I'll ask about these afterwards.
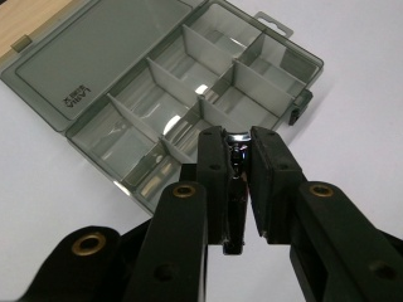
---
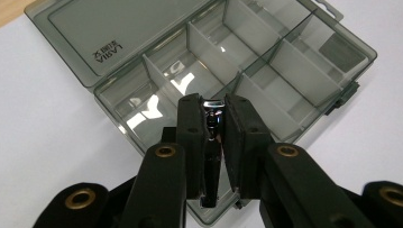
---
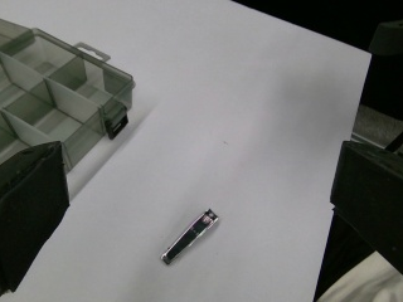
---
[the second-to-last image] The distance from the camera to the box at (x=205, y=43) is 8.0 in.
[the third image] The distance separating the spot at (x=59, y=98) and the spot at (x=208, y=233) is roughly 7.4 in.
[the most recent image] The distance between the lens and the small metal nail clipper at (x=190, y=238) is 8.6 in.
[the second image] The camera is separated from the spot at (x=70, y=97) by 8.7 in.
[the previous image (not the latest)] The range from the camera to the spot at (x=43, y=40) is 9.3 in.
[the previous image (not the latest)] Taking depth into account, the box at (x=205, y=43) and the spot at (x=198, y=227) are 5.9 in apart.
